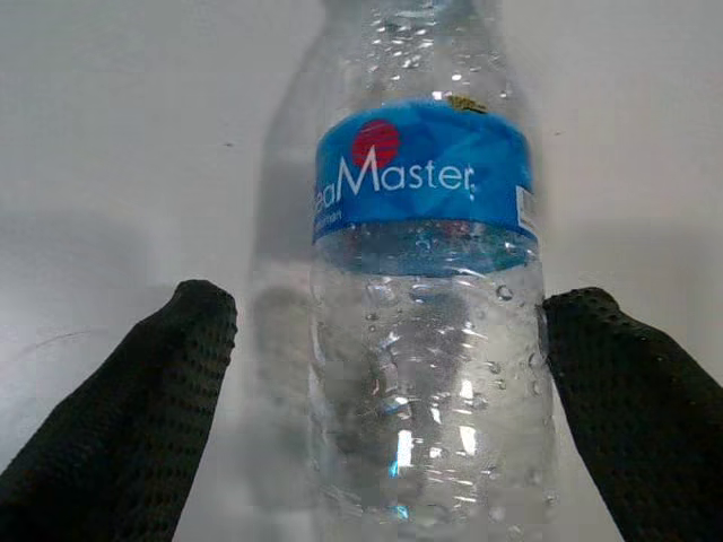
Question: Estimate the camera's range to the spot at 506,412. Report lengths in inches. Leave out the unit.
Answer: 3.6

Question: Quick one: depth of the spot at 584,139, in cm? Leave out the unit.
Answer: 15.1

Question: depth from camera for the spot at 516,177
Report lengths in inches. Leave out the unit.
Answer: 4.0

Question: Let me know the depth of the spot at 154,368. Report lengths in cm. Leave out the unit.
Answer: 6.5

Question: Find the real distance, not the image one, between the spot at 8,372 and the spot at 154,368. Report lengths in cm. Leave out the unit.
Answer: 7.9

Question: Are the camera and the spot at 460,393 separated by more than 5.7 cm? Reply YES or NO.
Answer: YES

